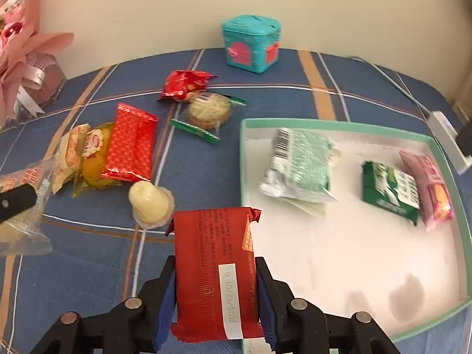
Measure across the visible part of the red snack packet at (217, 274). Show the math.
True size ≈ 3.7 cm
Opposite edges: (175, 276), (256, 273)
Apparent size = sqrt((256 - 175)^2 + (276 - 273)^2) = 81 px
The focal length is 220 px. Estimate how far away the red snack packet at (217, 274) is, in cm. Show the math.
Distance = focal length * true size / apparent size = 220 * 3.7 / 81 = 10.0 cm
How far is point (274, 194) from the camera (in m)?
0.191
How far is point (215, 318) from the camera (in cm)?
8.9
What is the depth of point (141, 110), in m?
0.306
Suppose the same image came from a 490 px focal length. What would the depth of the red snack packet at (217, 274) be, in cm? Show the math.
Distance = focal length * true size / apparent size = 490 * 3.7 / 81 = 22.4 cm
